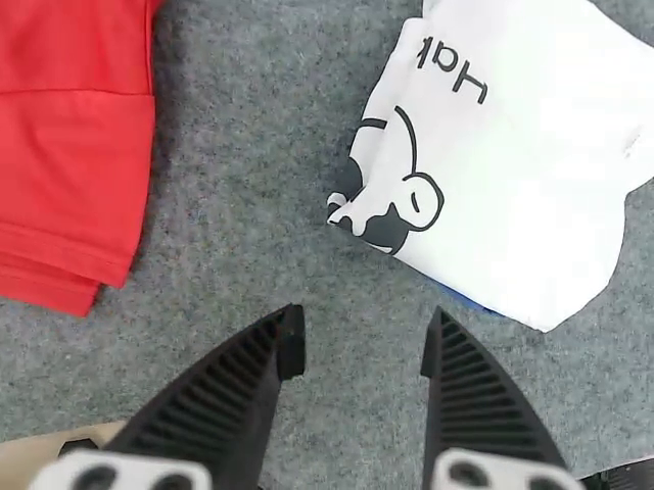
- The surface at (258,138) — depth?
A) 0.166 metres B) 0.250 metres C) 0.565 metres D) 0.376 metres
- B
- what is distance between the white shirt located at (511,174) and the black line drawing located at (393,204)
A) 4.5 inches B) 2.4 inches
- B
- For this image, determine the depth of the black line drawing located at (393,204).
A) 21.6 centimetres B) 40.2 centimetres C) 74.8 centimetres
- A
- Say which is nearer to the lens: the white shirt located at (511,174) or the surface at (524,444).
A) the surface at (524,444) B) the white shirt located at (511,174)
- A
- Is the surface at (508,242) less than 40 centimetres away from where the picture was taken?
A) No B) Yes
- B
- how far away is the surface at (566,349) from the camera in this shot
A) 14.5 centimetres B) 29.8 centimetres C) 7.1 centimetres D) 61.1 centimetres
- B
